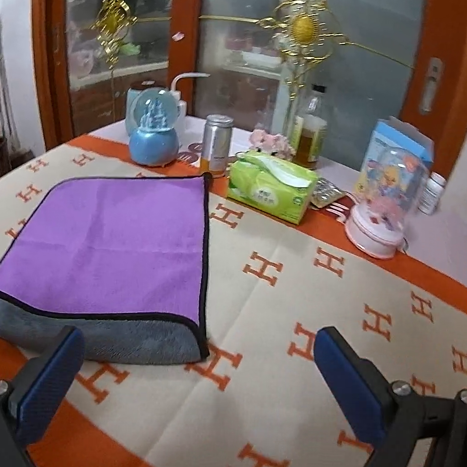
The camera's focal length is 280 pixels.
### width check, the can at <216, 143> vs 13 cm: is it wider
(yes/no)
no

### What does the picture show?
A gripper reaches over a table with an orange and cream H-patterned cloth, holding a purple and grey towel, a green tissue pack, a can, bottles and dome ornaments.

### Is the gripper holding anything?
No, there is nothing between its jaws.

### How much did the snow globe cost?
The photo can't tell me its price.

